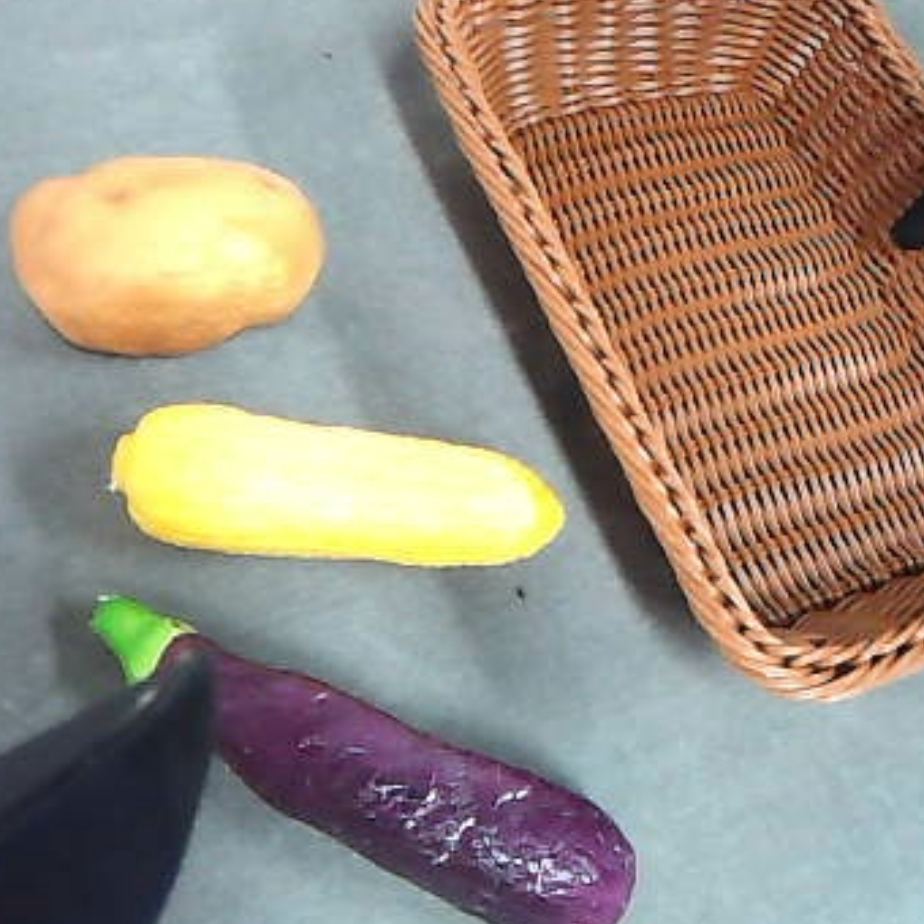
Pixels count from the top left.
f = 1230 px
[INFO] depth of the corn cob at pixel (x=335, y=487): 36.8 centimeters
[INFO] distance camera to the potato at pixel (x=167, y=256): 37.6 centimeters
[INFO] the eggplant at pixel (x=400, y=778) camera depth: 33.2 centimeters
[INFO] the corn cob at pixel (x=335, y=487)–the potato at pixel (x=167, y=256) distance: 8.8 centimeters
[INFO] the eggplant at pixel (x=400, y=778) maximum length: 15.5 centimeters
